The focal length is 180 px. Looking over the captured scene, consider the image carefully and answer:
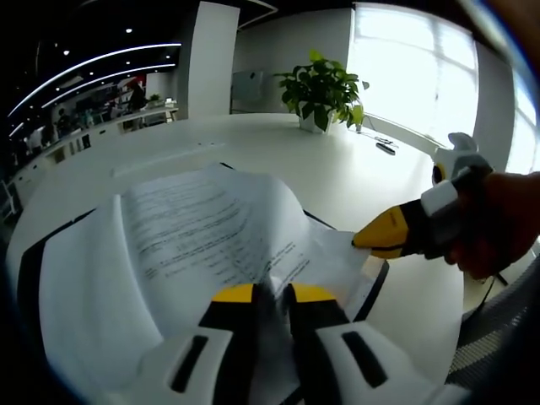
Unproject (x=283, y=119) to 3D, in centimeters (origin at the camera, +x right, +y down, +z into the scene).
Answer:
(6.1, -48.0, 94.1)

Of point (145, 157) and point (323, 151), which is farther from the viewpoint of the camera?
point (323, 151)

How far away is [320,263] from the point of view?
14.1 cm

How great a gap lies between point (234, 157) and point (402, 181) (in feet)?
1.380

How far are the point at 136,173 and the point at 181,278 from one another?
28.4 cm

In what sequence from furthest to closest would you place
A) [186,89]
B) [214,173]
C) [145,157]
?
[186,89], [145,157], [214,173]

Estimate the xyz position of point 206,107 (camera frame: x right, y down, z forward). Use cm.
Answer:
(-103.6, -149.2, 235.8)

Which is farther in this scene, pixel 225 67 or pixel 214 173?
pixel 225 67

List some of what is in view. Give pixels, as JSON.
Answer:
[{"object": "tall windows", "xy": [406, 58]}]

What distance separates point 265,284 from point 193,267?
2.37 inches

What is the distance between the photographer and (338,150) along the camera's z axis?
0.502m

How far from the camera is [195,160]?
0.333 m

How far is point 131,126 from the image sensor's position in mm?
2836

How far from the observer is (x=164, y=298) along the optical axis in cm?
10.0

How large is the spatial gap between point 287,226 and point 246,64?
3646 millimetres

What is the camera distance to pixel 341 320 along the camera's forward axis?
64 mm

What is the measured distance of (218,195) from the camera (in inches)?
8.74

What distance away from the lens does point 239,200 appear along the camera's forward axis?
218 mm
